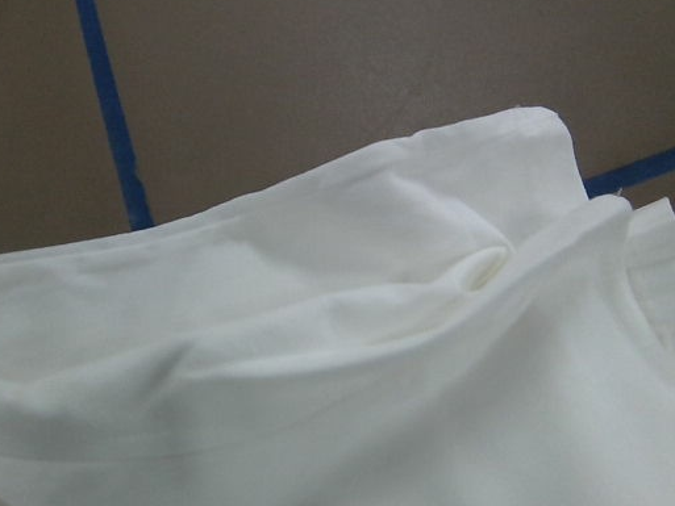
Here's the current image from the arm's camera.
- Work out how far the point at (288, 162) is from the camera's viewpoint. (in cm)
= 27.6
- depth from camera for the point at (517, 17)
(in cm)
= 30.2
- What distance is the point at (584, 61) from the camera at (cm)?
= 28.8
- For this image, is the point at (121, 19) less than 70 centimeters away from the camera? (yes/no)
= Yes.
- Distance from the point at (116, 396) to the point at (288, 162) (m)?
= 0.123
